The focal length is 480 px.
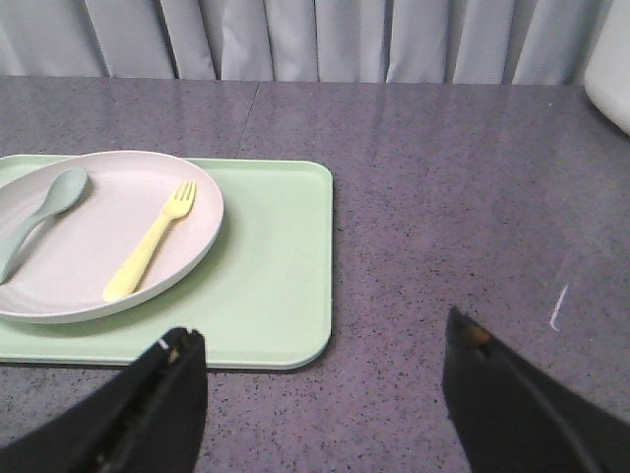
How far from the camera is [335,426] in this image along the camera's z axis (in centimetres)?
30.8

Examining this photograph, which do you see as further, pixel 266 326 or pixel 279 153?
pixel 279 153

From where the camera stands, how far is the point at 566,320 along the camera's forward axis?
1.223 ft

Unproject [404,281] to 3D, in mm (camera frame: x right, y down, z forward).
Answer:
(77, 47, 406)

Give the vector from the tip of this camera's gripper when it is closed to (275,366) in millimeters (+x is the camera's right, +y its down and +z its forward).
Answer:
(-28, 64, 213)

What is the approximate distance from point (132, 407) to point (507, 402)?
0.203 feet

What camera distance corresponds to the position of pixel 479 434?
0.309 ft

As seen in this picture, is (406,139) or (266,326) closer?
(266,326)

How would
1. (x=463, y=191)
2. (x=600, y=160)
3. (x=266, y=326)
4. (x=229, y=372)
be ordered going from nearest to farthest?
1. (x=229, y=372)
2. (x=266, y=326)
3. (x=463, y=191)
4. (x=600, y=160)

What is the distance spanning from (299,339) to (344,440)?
7.9 cm

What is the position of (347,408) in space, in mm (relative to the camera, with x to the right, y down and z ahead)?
(23, 119, 317)

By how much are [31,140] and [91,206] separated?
0.597 feet

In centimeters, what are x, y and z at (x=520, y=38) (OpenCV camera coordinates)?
(29.1, -26.0, 68.3)

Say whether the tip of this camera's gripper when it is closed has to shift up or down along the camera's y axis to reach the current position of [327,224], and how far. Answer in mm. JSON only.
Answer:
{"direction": "up", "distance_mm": 33}

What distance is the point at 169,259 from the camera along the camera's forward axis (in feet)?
1.381

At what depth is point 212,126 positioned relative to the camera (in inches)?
24.31

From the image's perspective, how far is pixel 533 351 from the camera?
35.1 centimetres

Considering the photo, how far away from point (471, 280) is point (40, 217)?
385 mm

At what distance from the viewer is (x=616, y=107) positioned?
1.879ft

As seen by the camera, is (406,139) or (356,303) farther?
(406,139)

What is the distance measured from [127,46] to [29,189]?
0.324m

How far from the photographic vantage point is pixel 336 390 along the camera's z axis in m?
0.327

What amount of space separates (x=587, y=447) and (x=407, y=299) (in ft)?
1.083

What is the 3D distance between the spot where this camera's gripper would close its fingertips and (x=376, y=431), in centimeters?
21.6

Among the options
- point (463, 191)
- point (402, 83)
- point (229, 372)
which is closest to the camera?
point (229, 372)

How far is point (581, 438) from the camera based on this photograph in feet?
0.219

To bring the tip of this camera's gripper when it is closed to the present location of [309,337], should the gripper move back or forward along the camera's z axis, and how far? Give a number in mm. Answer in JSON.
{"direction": "forward", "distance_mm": 241}
